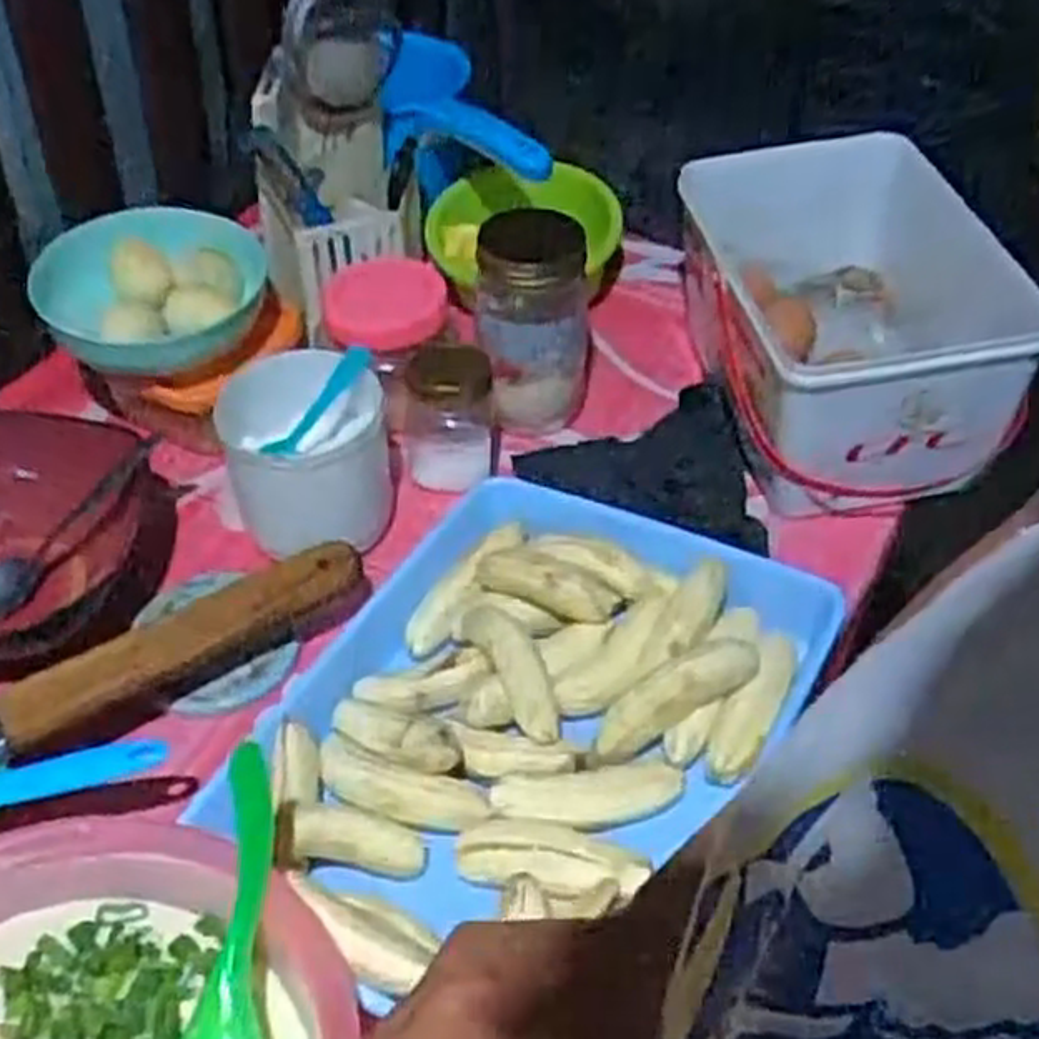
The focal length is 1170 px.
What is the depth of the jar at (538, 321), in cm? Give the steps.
Endpoints: (533, 208), (533, 435)
Real span ≈ 15.2 cm
Apparent span = 435 - 208 = 227 px
Depth = focal length · real span / apparent span = 1170 · 15.2 / 227 = 78.3 cm
